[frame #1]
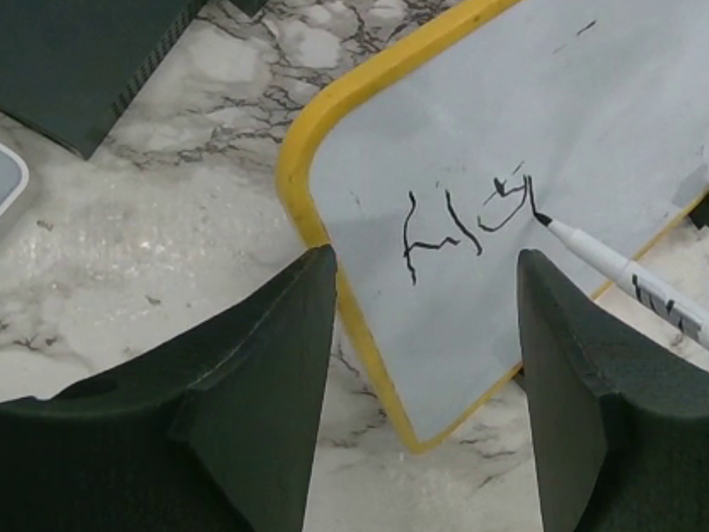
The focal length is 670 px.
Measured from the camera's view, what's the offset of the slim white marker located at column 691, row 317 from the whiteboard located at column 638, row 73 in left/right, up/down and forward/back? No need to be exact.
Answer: Right by 11mm / down by 76mm / back by 18mm
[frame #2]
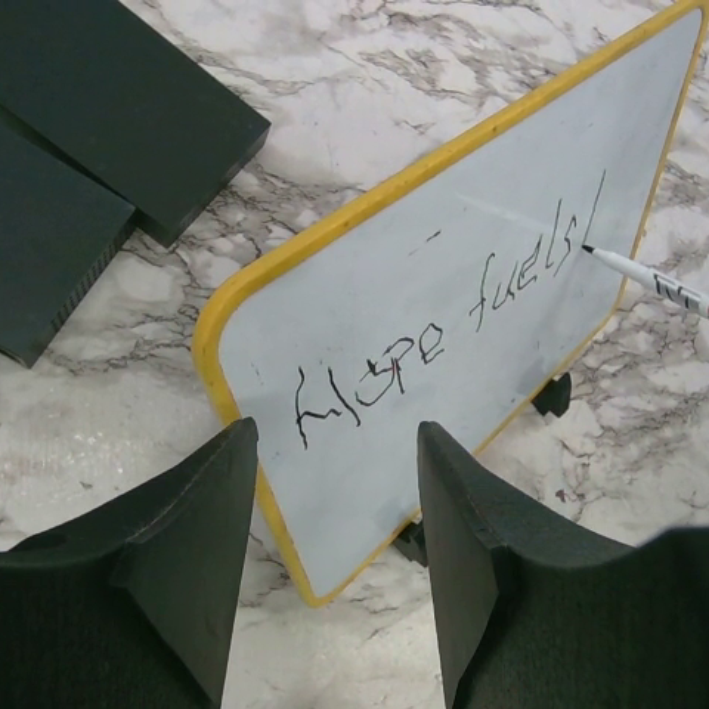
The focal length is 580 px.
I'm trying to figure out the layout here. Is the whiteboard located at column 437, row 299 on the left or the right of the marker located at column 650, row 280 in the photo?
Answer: Left
